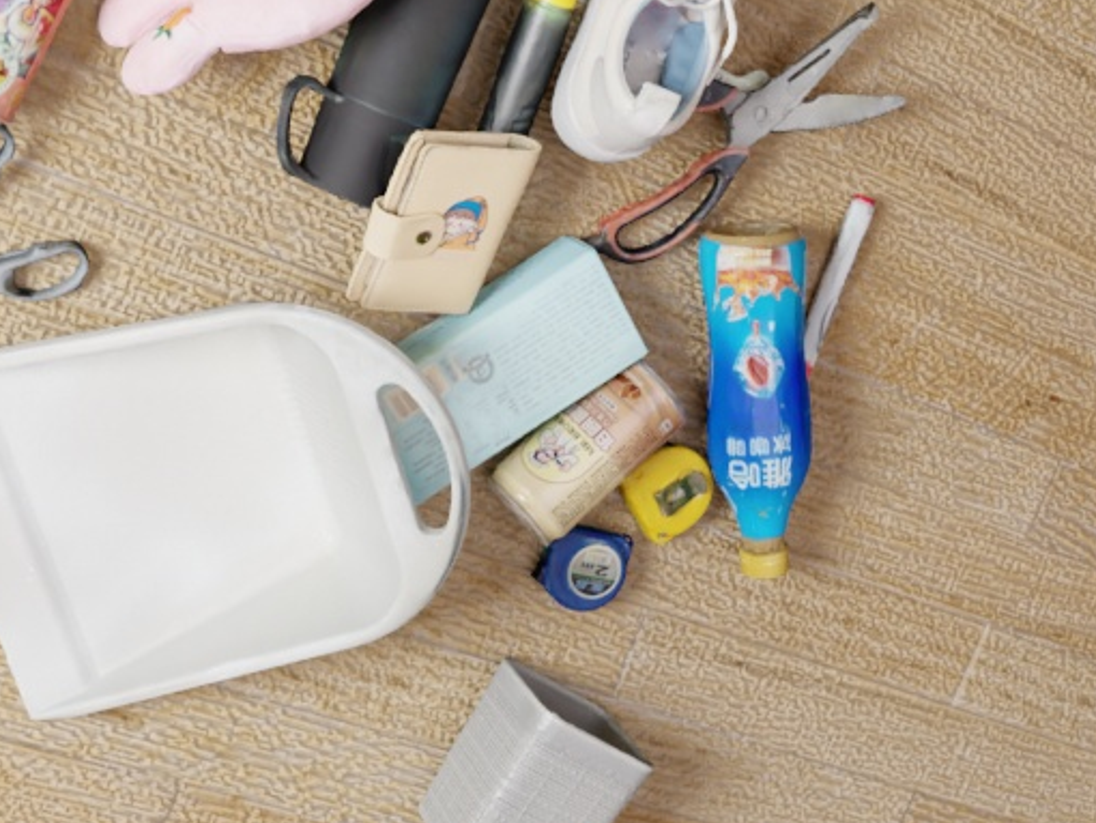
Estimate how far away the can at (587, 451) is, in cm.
118.0
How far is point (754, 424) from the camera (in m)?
1.175
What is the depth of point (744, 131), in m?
1.161
